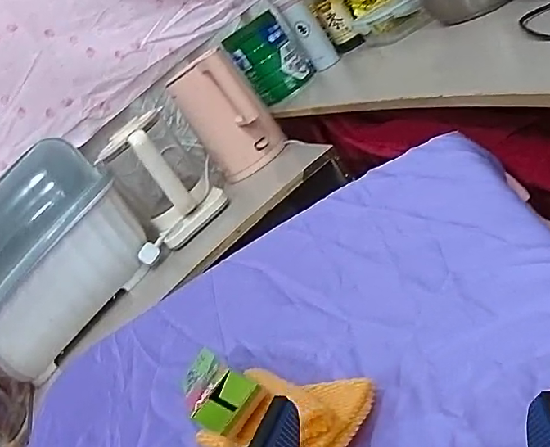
depth from camera for the surface at (403, 266)
In meters, please. Number only.
Answer: 0.403
Is the surface at (401, 383) at less than 0.2 metres from the camera?
Answer: no
In this picture, how far from the camera is the surface at (347, 413)? In meters, please. Number only.
Answer: 0.285
Tell me how far into the scene the surface at (482, 77) sits, measured from the camera. In meters, please. Number only.
Answer: 0.542
Tell me if the surface at (13, 339) is farther away than the surface at (116, 120).
Answer: no
Report the depth value at the surface at (546, 150). In meters, please. Number only.
Answer: 0.549
What's the distance between the surface at (347, 413) and the surface at (401, 383)? In meters, please. Number only.
Answer: 0.045
